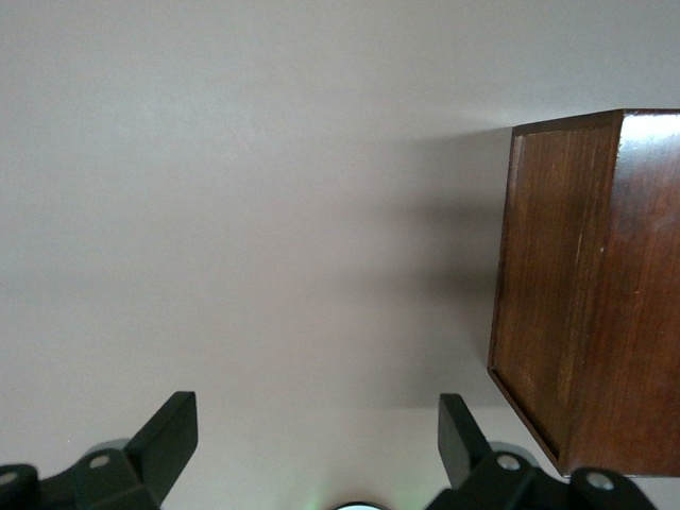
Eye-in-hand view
The box at pixel (x=579, y=308) is located 31.6 centimeters from the end effector's fingertips.
